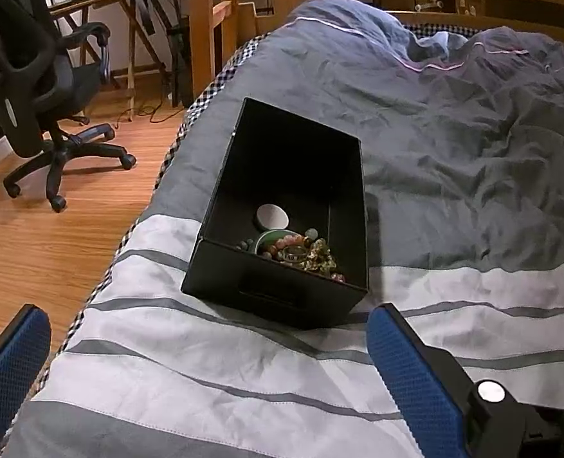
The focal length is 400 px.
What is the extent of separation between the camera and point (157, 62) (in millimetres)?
2085

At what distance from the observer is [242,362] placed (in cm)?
23.8

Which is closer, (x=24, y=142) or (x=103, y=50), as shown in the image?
(x=24, y=142)

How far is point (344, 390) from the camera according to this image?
241 mm

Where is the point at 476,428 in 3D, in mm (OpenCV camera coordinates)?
(43, 42, 69)

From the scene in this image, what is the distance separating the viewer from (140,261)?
11.45 inches

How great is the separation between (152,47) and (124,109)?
0.40m

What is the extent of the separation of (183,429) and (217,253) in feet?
0.36

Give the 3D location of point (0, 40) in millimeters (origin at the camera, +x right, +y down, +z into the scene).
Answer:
(-953, -657, 1007)

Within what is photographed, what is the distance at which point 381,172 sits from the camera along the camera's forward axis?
40.4 centimetres

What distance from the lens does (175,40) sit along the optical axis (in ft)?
6.01

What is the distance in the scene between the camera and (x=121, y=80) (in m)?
2.22

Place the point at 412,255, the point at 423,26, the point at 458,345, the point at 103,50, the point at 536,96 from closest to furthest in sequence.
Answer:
the point at 458,345, the point at 412,255, the point at 536,96, the point at 423,26, the point at 103,50

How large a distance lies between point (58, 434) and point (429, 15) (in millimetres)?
1122

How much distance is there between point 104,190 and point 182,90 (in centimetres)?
83.0

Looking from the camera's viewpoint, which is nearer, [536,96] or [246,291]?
[246,291]

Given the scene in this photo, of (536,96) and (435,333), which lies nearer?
(435,333)

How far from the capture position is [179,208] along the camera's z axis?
1.122 ft

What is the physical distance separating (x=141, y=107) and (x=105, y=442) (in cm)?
216.0

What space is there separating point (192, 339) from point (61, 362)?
0.09m

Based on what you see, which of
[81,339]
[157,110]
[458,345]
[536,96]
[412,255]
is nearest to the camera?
[81,339]

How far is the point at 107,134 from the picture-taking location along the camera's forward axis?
5.746ft

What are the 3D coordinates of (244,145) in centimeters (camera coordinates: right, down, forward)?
(-3.4, -7.8, 36.2)
